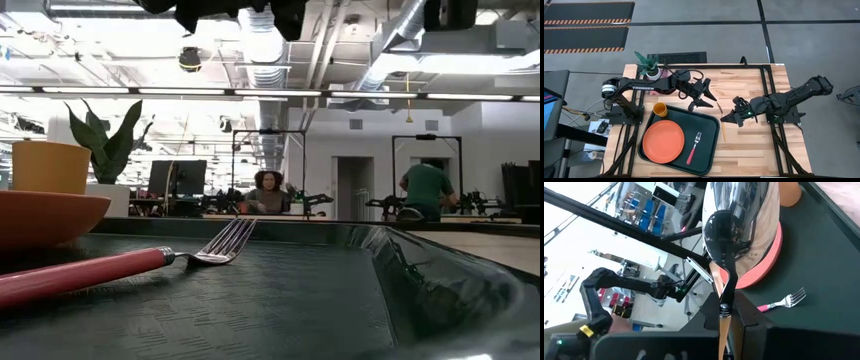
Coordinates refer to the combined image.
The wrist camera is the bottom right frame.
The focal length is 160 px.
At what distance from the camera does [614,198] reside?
386.6 cm

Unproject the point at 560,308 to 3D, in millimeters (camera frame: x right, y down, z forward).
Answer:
(-3215, 786, 3530)

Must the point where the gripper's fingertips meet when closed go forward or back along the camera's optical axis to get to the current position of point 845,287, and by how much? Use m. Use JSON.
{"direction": "forward", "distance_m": 0.165}

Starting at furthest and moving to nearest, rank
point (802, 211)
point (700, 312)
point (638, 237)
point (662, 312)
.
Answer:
point (662, 312), point (638, 237), point (802, 211), point (700, 312)

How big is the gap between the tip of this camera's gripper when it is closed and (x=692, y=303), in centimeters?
203.9

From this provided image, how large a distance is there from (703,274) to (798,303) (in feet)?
1.343

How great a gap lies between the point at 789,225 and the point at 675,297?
2.036ft

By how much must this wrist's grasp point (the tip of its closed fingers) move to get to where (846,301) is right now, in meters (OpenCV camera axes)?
(0.228, 0.029, 0.157)

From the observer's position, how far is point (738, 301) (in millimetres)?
87

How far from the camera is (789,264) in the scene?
380 mm

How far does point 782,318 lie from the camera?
0.352 meters

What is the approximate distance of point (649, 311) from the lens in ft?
11.398

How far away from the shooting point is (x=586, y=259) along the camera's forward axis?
3814 mm

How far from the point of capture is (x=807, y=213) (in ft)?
1.248

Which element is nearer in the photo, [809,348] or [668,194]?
[809,348]

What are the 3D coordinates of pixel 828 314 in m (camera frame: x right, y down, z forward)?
(0.220, 0.074, 0.281)

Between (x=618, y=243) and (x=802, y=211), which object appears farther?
(x=618, y=243)

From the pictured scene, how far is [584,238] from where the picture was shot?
3.745 m

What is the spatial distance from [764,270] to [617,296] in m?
4.151

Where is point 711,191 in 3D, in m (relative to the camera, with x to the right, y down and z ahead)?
(0.004, -0.049, 0.096)

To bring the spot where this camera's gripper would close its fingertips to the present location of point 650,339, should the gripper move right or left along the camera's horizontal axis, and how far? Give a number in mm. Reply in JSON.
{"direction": "left", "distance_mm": 22}

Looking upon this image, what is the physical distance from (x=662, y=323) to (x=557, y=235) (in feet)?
10.322

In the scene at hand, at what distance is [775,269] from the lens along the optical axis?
1.339 feet

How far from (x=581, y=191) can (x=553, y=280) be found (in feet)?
6.916

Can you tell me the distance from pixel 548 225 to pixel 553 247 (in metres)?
0.463

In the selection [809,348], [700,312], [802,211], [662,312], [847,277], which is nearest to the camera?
[809,348]

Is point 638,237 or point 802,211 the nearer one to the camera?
point 802,211
